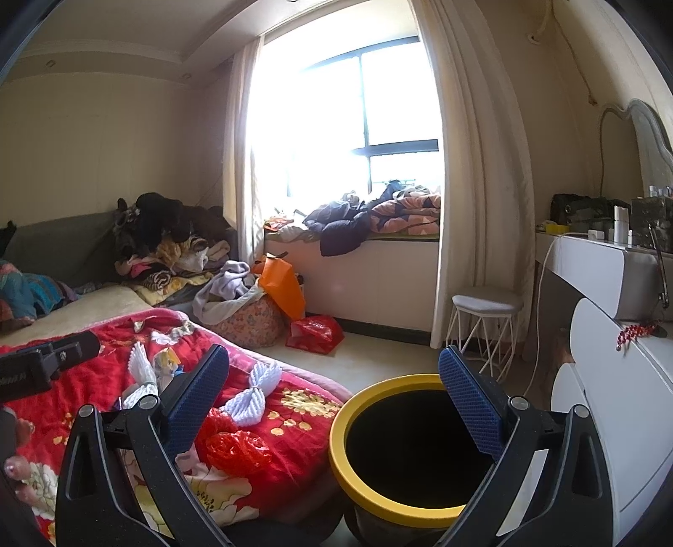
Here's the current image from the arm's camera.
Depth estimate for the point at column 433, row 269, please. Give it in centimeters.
139.8 centimeters
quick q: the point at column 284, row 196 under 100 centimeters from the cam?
No
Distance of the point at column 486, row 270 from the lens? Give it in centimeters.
118.2 centimeters
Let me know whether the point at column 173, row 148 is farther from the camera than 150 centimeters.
Yes
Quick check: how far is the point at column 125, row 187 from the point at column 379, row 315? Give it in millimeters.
2556 millimeters
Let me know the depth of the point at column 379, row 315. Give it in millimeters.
1656 millimeters
